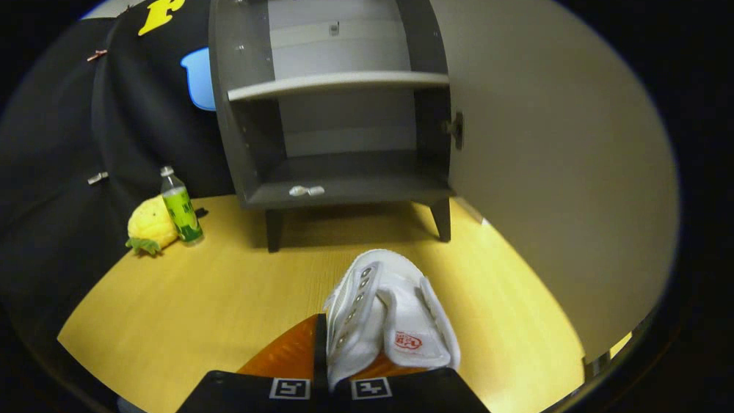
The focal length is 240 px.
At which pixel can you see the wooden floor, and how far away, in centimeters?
[211,295], 30.7 centimeters

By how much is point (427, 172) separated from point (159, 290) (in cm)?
56.9

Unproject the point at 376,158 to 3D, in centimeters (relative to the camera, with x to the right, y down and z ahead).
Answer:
(2.4, -12.4, 53.0)

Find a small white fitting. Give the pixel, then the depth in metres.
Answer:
(306, 191), 0.375 metres

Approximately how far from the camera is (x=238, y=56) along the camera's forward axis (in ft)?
0.922

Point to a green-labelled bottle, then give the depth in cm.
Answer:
[180,207], 38.9 cm

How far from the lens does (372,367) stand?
0.253 feet

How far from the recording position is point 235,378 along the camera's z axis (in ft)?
0.175

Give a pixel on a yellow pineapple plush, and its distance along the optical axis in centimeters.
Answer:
(151, 225), 36.9 centimeters

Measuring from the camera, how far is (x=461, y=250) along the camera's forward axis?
1.307 ft

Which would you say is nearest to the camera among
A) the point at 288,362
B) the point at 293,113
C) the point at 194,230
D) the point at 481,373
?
the point at 288,362

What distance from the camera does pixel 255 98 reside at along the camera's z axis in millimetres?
341

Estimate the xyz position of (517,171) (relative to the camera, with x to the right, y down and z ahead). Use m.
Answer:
(0.145, -0.040, 0.197)

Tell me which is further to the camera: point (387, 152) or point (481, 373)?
point (387, 152)

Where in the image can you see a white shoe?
[388, 301]

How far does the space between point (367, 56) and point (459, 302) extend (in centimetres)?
62.0

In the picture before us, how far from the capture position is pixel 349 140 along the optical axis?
0.585m

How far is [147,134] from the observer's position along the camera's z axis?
1.634 ft

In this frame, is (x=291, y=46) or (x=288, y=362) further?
(x=291, y=46)

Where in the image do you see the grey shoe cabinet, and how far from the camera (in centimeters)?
[240,89], 27.9 centimeters

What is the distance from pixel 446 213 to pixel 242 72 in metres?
0.451

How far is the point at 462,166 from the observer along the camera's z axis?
0.316m

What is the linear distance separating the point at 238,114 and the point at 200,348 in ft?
1.341
